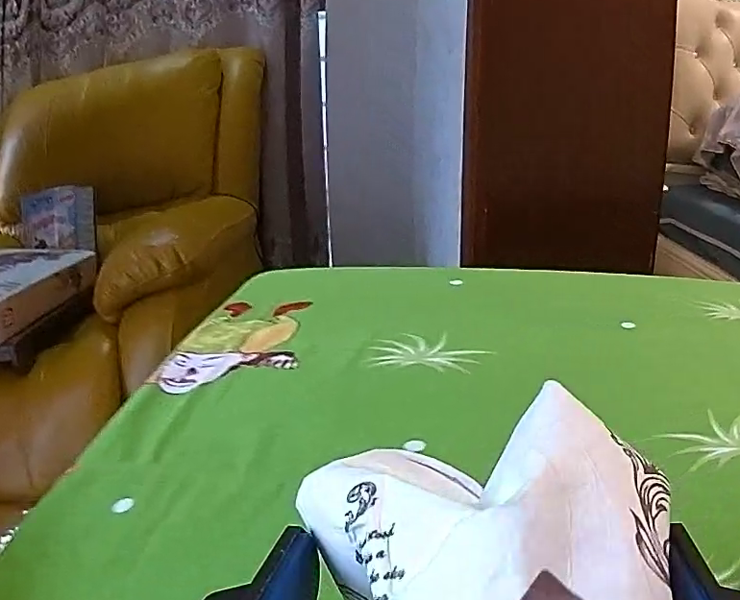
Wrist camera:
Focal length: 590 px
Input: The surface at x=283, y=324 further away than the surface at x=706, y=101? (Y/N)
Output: N.
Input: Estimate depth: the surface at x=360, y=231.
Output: Around 1.63 m.
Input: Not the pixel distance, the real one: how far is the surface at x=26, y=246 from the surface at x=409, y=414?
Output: Around 1.29 m.
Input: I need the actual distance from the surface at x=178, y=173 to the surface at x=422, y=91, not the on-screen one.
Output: Around 0.63 m.
